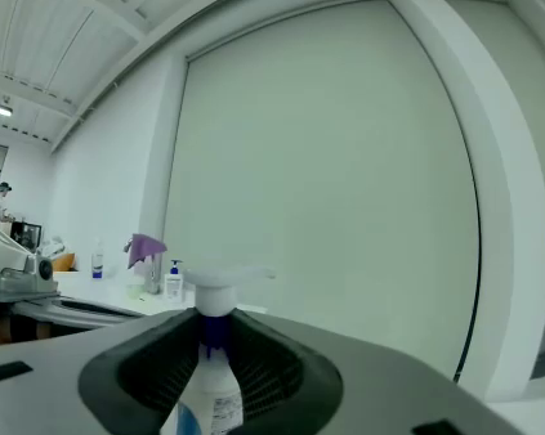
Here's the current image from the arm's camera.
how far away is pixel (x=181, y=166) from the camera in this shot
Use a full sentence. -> The z-distance from the camera to pixel (x=181, y=166) is 1.10 m.
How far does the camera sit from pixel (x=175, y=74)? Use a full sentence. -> As far as I can tell, pixel (x=175, y=74) is 1.16 m from the camera.
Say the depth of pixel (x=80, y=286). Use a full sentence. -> Seen from the camera, pixel (x=80, y=286) lies at a depth of 0.56 m.
